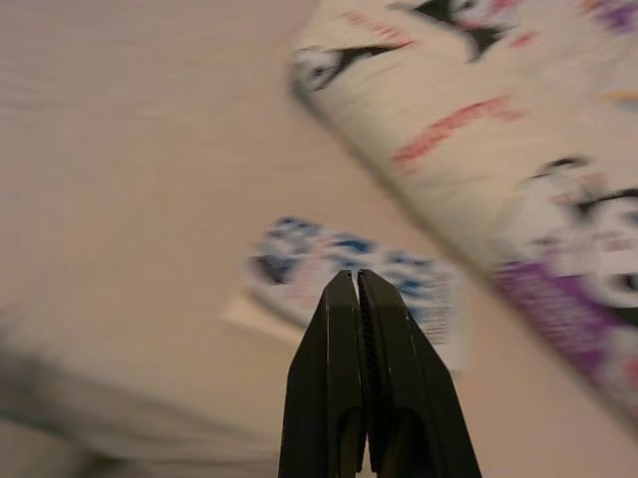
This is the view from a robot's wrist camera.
3D dist pixel (x=416, y=399) to pixel (x=355, y=70) (mm): 465
pixel (x=355, y=70) compared to pixel (x=202, y=419), nearer: pixel (x=202, y=419)
camera range to pixel (x=376, y=345) (mm): 79
measured depth of pixel (x=73, y=413) (mm): 337
depth reading for pixel (x=416, y=399) (mm): 68
estimated depth of pixel (x=542, y=366) (mm): 351
estimated depth of pixel (x=300, y=94) (mm): 524
